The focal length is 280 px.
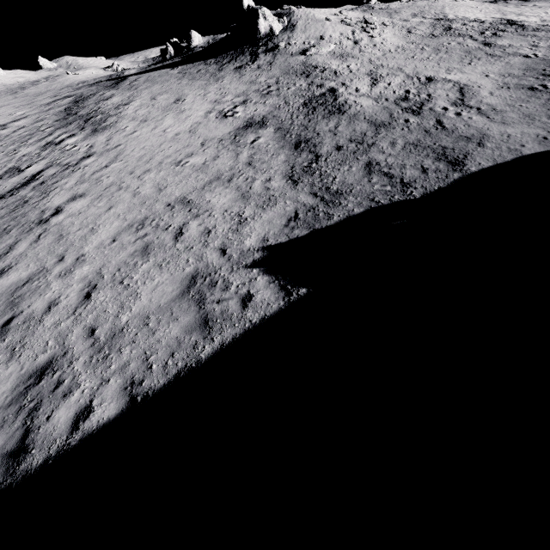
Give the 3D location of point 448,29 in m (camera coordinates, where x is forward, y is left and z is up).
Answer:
(24.97, -15.72, 22.28)

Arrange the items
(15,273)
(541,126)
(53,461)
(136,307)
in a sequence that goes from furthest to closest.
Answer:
(541,126) → (15,273) → (136,307) → (53,461)

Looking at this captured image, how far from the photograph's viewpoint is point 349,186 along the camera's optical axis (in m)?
10.3

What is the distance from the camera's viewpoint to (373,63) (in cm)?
2108

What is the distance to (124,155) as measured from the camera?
14906mm

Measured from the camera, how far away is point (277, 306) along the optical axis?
6.72 m

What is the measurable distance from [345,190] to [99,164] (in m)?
13.0

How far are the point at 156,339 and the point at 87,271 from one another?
4274 millimetres

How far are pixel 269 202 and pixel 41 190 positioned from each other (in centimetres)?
1160

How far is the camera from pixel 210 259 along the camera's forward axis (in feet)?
27.9

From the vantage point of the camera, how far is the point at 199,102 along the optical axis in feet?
64.3

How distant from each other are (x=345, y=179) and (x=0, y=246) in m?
13.5

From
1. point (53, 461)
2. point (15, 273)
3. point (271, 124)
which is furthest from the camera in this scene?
point (271, 124)

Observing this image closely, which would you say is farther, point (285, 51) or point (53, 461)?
point (285, 51)

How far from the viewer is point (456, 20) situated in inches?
1073

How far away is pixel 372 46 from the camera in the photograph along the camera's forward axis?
23.6 meters

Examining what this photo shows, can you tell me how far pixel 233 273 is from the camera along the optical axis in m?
7.92

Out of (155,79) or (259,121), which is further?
(155,79)

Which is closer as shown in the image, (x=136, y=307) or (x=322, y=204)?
(x=136, y=307)

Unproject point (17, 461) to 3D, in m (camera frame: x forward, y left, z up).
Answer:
(5.05, 4.72, -3.43)

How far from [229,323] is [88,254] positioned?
20.9ft

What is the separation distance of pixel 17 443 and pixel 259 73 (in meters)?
26.7

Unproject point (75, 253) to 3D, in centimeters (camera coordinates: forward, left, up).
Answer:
(965, 701, 77)
